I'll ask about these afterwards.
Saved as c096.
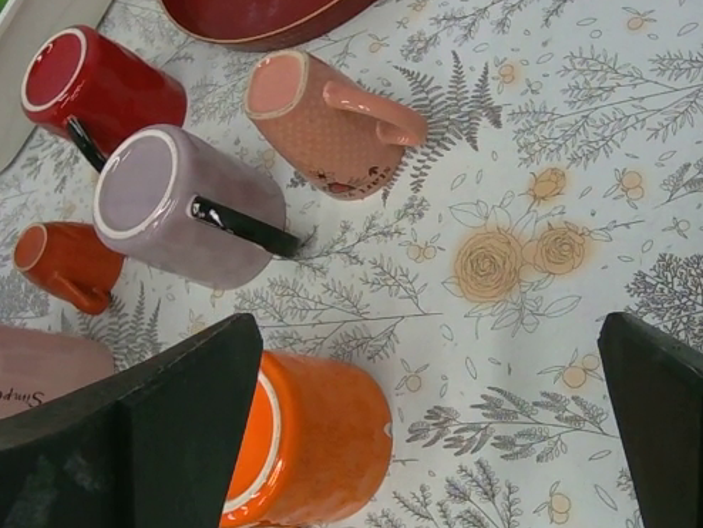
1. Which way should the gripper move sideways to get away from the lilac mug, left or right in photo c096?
Right.
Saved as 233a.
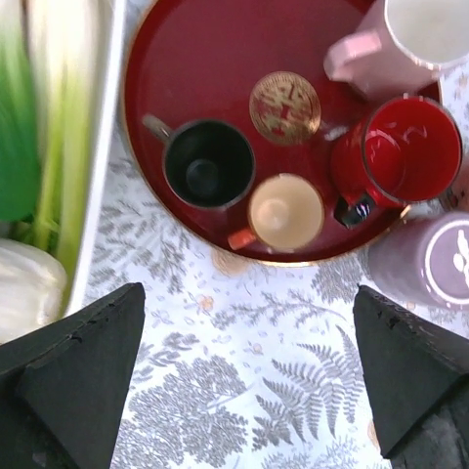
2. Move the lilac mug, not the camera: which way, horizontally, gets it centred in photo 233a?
Left.
